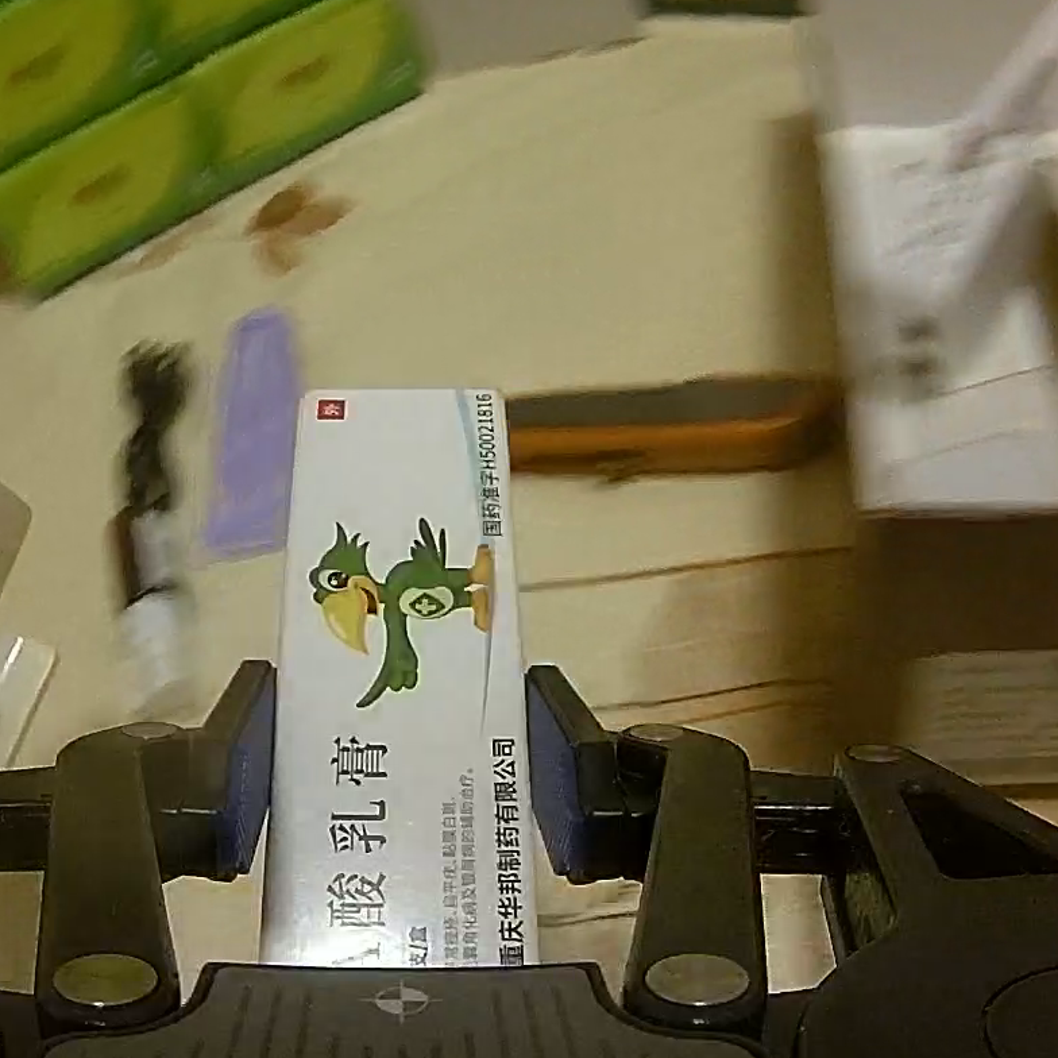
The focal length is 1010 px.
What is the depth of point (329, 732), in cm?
13.1
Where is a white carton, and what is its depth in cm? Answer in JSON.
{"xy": [398, 819], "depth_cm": 12.3}
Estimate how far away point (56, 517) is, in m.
0.412
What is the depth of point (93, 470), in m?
0.427
